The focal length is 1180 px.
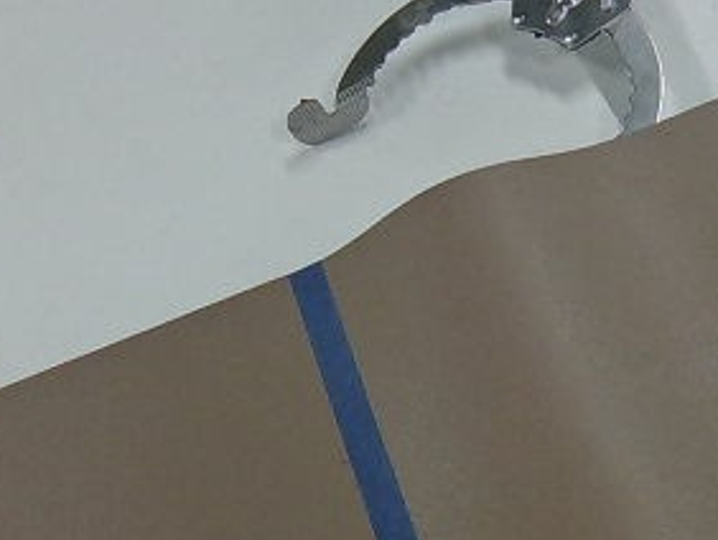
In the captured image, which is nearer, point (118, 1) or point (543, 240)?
point (543, 240)

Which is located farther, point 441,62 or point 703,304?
point 441,62

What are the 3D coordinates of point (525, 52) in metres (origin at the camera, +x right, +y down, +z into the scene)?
(0.070, -0.091, 0.505)

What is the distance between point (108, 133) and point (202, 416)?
0.249 meters

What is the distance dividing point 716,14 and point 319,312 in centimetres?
25.5

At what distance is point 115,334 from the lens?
0.483m

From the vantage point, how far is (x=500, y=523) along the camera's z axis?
283 millimetres

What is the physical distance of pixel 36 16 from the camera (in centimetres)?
59.9

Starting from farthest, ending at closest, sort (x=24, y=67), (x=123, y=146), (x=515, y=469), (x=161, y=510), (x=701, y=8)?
1. (x=24, y=67)
2. (x=123, y=146)
3. (x=701, y=8)
4. (x=161, y=510)
5. (x=515, y=469)

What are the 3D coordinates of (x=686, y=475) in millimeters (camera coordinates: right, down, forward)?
(79, 49, 276)

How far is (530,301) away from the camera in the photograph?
31.4 centimetres

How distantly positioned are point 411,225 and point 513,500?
89 mm

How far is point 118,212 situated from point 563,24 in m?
0.200

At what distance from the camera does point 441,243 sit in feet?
1.086

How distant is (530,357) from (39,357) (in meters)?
0.248

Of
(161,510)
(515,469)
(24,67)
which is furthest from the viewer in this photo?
(24,67)

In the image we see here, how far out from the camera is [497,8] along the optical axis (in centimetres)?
52.1

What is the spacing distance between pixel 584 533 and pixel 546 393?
4.0 cm

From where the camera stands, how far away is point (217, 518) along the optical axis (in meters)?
0.308

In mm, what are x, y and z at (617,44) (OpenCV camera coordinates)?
(103, -90, 475)

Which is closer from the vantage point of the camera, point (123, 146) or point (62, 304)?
point (62, 304)

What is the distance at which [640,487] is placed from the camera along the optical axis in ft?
0.911

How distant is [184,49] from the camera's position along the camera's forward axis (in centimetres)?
56.1
